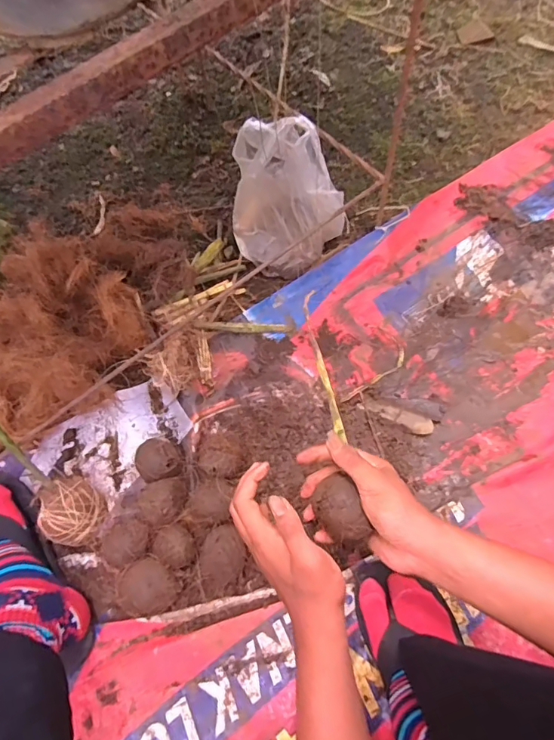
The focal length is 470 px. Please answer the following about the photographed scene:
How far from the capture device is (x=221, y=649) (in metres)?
0.594

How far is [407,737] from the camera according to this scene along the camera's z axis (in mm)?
497

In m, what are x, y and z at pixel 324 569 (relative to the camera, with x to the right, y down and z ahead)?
(0.040, 0.169, 0.398)

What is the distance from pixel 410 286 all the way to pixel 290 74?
640mm

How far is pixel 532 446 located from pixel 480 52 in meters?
0.960

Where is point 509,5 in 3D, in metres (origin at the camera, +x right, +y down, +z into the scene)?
(0.583, -0.916, 1.216)

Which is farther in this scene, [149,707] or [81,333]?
[81,333]

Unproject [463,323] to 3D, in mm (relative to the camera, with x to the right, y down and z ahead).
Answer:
(317, -78, 813)

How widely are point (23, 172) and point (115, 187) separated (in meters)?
0.223

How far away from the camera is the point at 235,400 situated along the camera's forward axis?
75.4cm

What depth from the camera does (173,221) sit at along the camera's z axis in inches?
34.50

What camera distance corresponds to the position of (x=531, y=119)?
1034 millimetres

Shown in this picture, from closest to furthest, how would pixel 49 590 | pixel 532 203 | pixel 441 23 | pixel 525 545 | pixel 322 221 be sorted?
pixel 49 590
pixel 525 545
pixel 322 221
pixel 532 203
pixel 441 23

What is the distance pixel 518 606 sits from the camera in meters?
0.379

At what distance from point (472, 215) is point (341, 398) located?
1.504 ft

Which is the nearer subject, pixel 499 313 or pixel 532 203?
pixel 499 313

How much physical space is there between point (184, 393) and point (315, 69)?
866mm

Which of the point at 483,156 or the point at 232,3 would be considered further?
the point at 483,156

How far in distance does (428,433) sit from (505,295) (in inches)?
11.94

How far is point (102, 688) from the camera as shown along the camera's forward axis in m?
0.585

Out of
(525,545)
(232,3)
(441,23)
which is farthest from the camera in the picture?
(441,23)

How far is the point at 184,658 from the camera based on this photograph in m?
0.593

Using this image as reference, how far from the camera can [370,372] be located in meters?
0.768
